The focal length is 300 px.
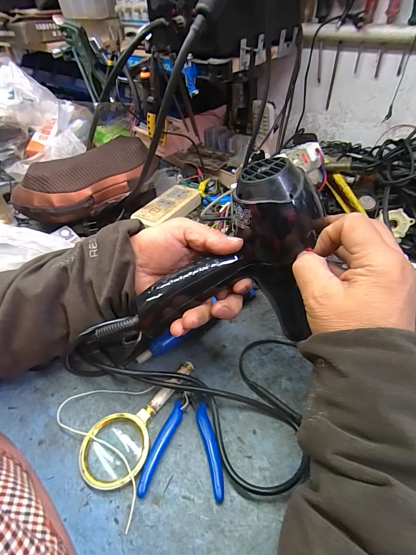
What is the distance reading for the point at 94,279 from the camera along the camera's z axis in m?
0.302

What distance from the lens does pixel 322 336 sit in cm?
21.8

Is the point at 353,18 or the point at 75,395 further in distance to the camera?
the point at 353,18

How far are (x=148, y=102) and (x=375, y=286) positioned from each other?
1.900 feet

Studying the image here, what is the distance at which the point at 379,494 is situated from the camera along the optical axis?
16.3 cm

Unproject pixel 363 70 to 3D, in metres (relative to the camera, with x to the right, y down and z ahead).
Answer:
(0.309, -0.413, 0.581)

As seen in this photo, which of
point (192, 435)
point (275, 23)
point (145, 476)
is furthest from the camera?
point (275, 23)

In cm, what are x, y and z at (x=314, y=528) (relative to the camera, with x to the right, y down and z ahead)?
(6.3, 14.7, 17.8)

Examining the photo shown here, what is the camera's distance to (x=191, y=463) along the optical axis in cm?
30.9

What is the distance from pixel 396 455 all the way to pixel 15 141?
0.901m

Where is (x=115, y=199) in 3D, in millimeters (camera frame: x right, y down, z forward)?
(-182, -155, 589)

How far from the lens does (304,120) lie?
0.726 m

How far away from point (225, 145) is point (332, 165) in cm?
28.6

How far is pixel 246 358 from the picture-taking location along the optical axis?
0.391 m

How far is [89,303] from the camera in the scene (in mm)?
311

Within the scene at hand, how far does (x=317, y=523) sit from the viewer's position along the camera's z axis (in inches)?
7.00

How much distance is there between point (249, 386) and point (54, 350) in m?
0.231

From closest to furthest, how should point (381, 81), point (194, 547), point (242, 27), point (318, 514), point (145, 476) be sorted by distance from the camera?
point (318, 514) < point (194, 547) < point (145, 476) < point (242, 27) < point (381, 81)

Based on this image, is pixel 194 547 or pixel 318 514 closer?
pixel 318 514

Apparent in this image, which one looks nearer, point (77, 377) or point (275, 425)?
point (275, 425)

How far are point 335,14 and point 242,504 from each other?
0.785 meters

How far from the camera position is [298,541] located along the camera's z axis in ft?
0.591

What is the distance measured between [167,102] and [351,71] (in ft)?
1.352
